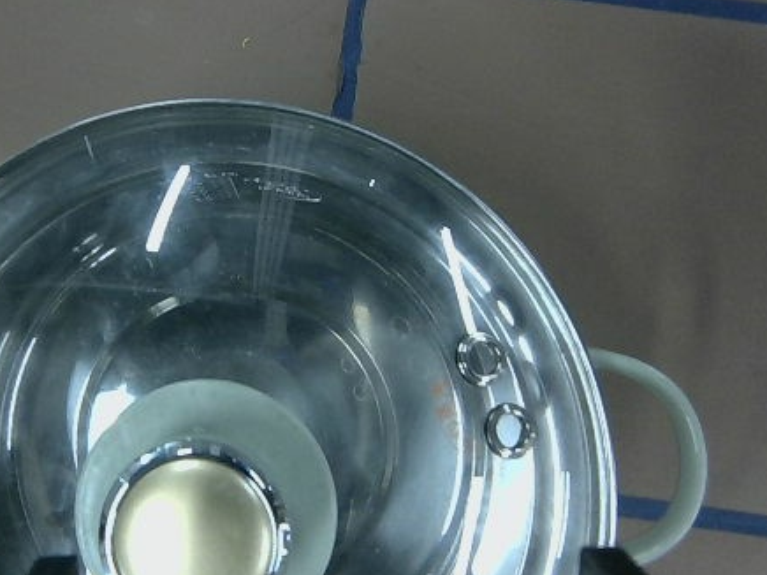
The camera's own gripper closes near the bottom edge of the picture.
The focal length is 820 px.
### I'm the arm. In my wrist camera, how far is the pot at <217, 352> above or below where I'm pointing? Answer in cm.
0.5 centimetres up.

### Left of the end effector or right of it, where's the pot at <217, 352>?
a. right b. left
b

### How far is the pot at <217, 352> from where the picture was taken?
a. 62.8 centimetres b. 34.0 centimetres c. 18.4 centimetres d. 10.0 centimetres
b

